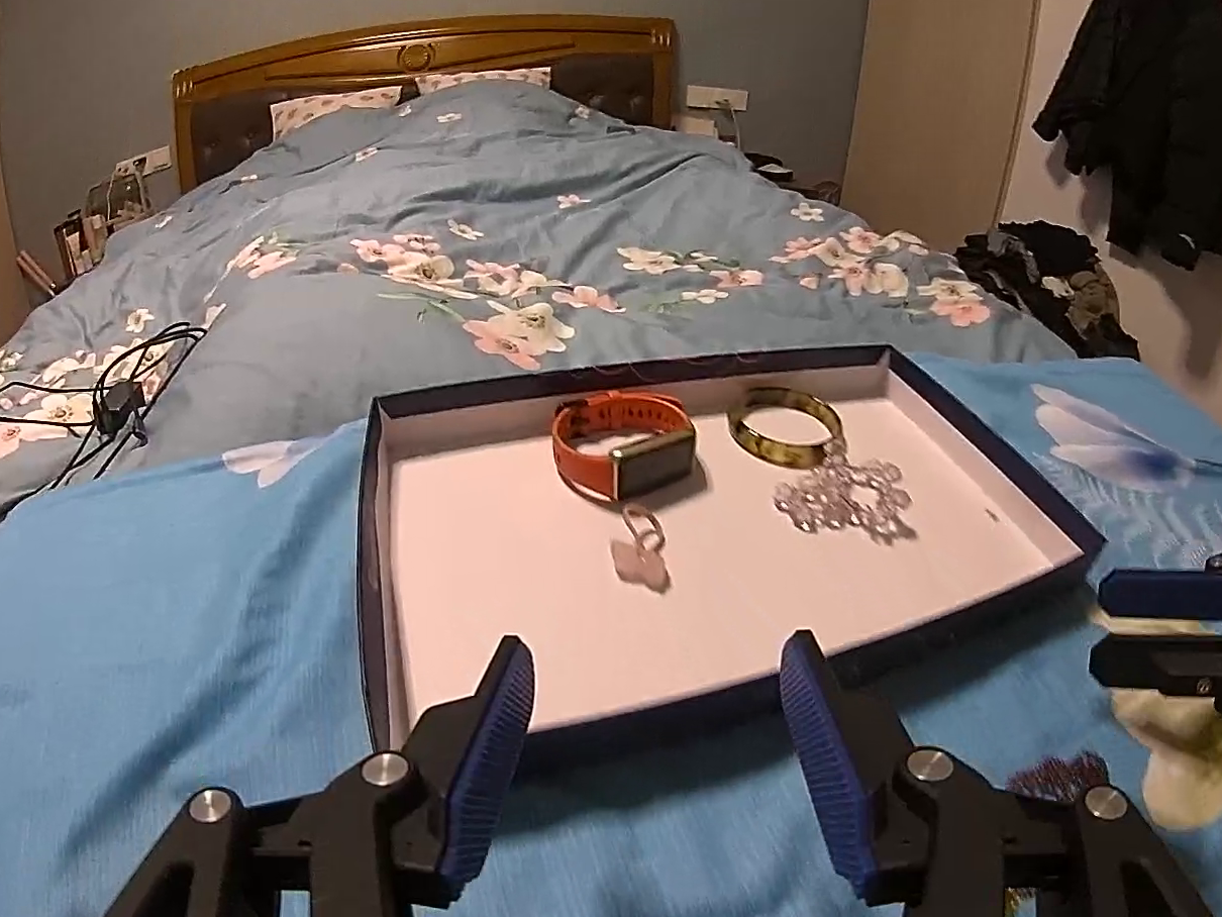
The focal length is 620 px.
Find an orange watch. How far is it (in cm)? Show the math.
Position in the image: (629, 471)
Edges: (552, 446), (695, 446)
Apparent size = 695 - 552 = 143 px
Physical size ≈ 6.2 cm
Distance = focal length · physical size / apparent size = 620 · 6.2 / 143 = 26.9 cm
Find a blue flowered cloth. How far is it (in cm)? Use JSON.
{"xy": [153, 634], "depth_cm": 18.2}
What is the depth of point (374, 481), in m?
0.237
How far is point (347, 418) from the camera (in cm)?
42.2
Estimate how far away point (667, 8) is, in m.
1.771
